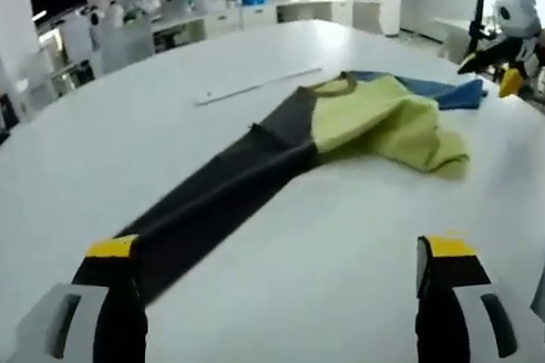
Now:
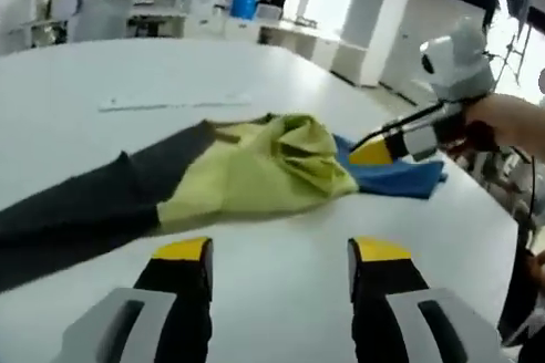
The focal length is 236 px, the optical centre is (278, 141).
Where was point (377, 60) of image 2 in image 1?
[392, 8]
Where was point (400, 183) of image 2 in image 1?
[453, 98]
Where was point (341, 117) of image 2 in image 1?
[392, 63]
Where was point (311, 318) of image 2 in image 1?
[438, 189]
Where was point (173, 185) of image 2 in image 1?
[307, 133]
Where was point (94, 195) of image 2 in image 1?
[249, 158]
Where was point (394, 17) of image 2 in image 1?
out of view
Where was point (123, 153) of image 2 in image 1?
[254, 125]
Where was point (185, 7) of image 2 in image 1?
[199, 10]
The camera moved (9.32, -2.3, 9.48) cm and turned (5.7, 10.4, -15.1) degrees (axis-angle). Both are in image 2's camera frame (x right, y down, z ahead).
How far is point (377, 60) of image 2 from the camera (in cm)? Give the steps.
In image 1: (392, 8)
Lens distortion: too large to triangulate
Depth: about 409.3 cm
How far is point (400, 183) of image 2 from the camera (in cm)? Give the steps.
In image 1: (453, 98)
Lens distortion: too large to triangulate
Depth: about 33.7 cm
